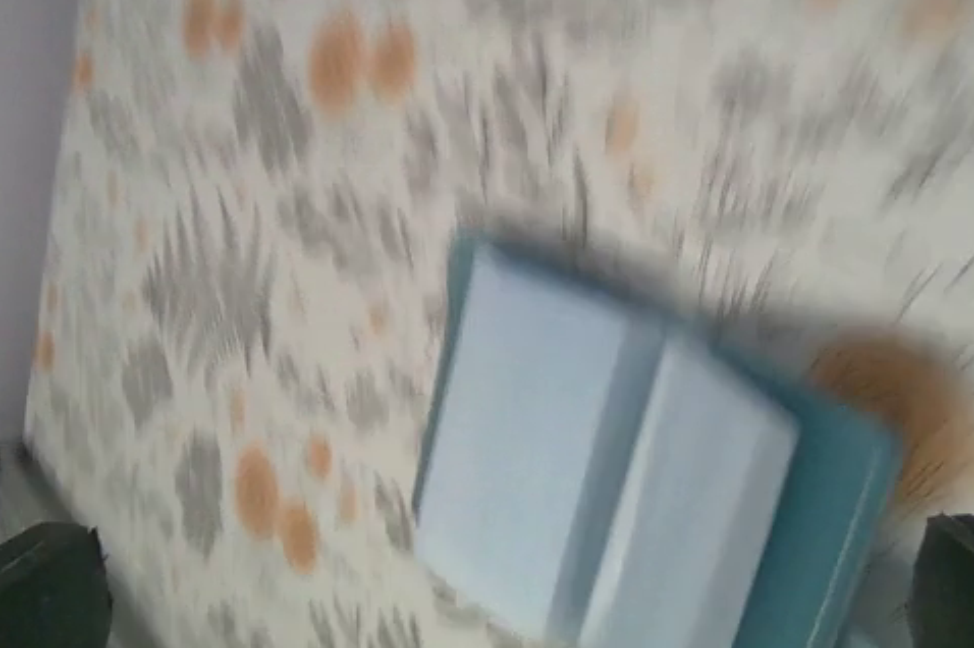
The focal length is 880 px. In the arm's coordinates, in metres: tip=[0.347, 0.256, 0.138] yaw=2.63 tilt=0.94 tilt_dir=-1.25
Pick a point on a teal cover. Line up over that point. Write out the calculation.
Teal cover: pixel (840, 481)
Where the gripper would land: (964, 467)
Error right in the picture: about -0.015 m
Error up in the picture: about -0.002 m
Picture right, in the arm's axes = (cos(yaw), sin(yaw)) = (cos(2.63), sin(2.63)) = (-0.872, 0.490)
Picture up, in the arm's axes = (-sin(yaw), cos(yaw)) = (-0.490, -0.872)
Move = error right * picture right + error up * picture up = -0.015 * (-0.872, 0.490) + (-0.002) * (-0.490, -0.872) = (0.014, -0.006) m
Goal = tip + move = (0.347, 0.256) + (0.014, -0.006) = (0.361, 0.250) m
Distance to move = sqrt(0.014^2 + (-0.006)^2) = 0.015 m
Already lined up (within 0.02 m)? 0.015 < 0.02, so yes
